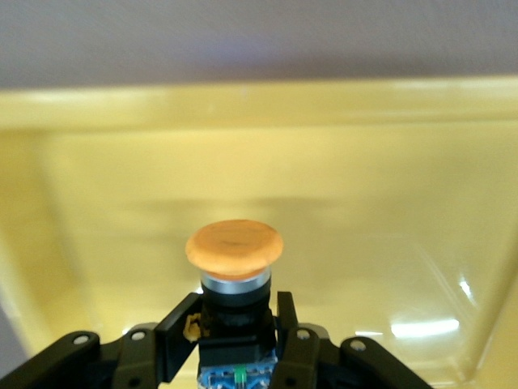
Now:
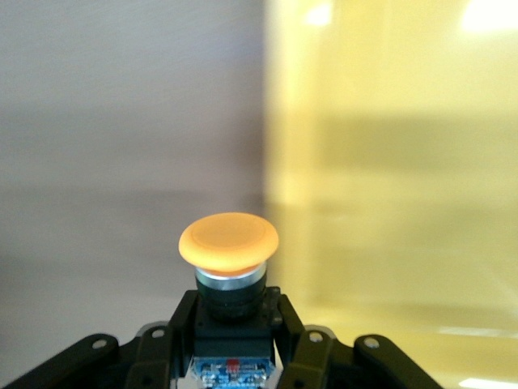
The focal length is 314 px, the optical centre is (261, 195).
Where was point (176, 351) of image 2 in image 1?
on the gripper
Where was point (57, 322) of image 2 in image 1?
out of view
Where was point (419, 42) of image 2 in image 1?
[137, 189]
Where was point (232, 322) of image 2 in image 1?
moved
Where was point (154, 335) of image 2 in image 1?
on the gripper
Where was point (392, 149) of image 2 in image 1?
[145, 269]
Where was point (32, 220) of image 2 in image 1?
out of view
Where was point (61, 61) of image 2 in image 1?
out of view
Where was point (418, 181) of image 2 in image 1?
[177, 291]
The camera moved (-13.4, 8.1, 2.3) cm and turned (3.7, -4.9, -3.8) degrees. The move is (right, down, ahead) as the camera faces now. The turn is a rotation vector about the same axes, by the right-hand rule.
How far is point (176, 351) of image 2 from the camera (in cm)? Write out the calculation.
In image 1: it moves with the camera, so can't triangulate
Depth by eye ≈ 11.6 cm
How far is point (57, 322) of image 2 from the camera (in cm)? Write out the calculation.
In image 1: out of view, so can't triangulate
Depth by eye ≈ 24.7 cm
